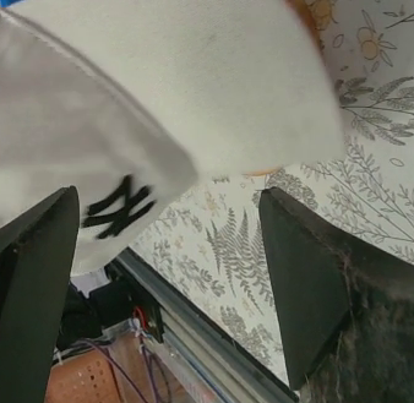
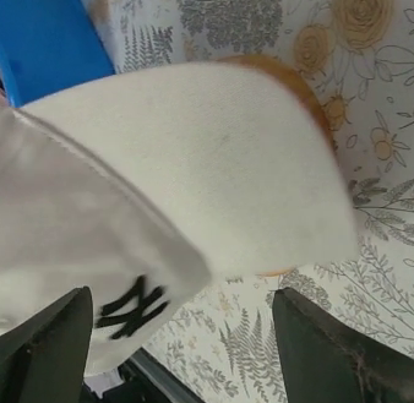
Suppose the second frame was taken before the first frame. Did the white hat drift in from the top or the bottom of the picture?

the bottom

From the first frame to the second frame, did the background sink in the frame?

yes

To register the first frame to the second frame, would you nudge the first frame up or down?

down

